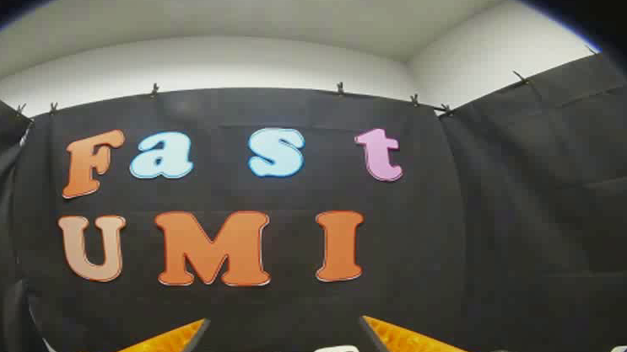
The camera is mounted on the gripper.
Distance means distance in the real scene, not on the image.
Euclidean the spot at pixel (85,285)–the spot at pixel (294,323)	89.4 centimetres
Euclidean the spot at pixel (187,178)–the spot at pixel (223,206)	17.6 centimetres
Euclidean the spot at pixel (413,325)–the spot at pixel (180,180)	108.5 centimetres
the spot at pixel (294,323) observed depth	73.5 centimetres
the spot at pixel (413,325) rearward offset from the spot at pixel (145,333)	17.0 centimetres
